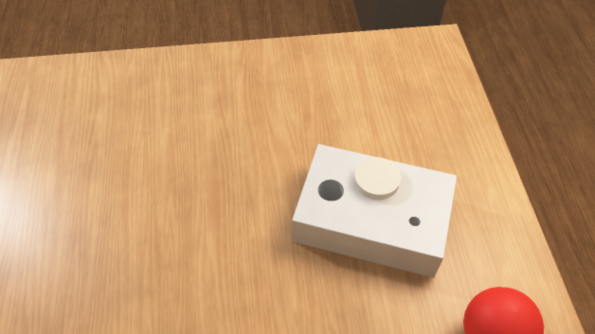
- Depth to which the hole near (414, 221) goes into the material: 1.0 centimetres
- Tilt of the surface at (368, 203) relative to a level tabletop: 1 deg
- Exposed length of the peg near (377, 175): 1.0 centimetres
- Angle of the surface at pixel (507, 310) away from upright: 80 deg
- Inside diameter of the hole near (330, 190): 2.7 centimetres
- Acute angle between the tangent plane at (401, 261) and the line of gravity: 0 deg
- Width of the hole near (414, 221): 1.1 centimetres
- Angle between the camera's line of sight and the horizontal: 54 deg
